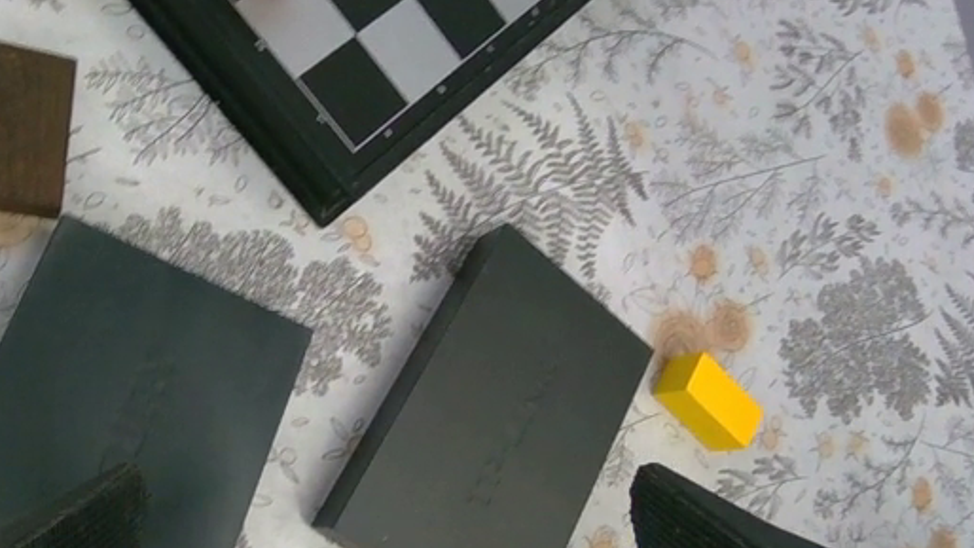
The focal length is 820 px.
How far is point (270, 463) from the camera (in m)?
0.327
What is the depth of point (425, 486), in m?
0.329
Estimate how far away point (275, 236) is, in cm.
34.2
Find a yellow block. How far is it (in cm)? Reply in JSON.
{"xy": [698, 389], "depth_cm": 40.5}
